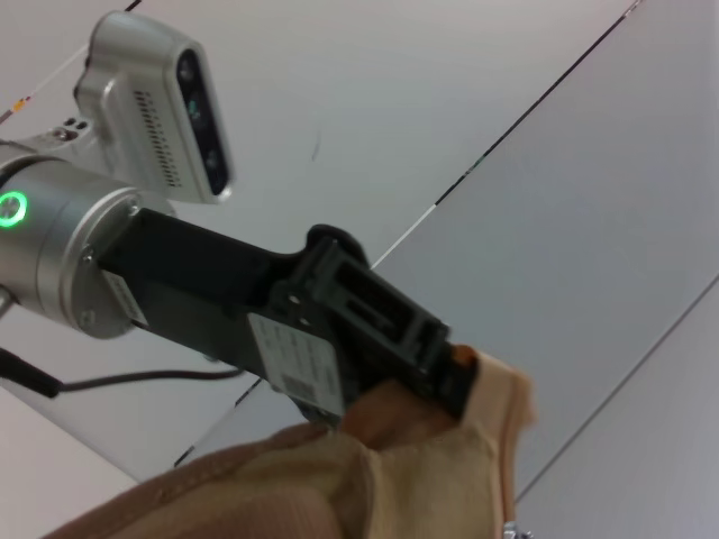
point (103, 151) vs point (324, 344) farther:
point (103, 151)
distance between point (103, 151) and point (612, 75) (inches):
20.7
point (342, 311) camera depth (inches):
7.2
